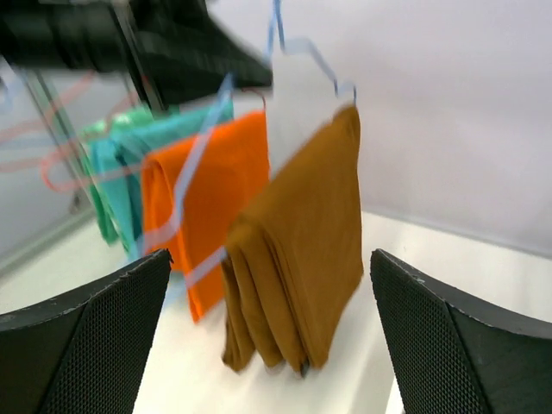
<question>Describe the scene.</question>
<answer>Several folded pieces of cloth in brown, orange, teal and green stand in a row on a pale surface. Two black gripper fingers reach in from the bottom corners, and a blurry dark device is at the upper left. Thin blue and pink lines cross the left side of the view.</answer>
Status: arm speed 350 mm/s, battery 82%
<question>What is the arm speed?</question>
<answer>350 mm/s</answer>
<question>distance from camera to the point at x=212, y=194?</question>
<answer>48.9 centimeters</answer>
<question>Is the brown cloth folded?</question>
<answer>Yes, it's folded.</answer>
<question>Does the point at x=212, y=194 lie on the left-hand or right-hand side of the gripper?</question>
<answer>left</answer>
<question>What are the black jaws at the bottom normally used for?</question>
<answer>They are used for gripping and holding objects.</answer>
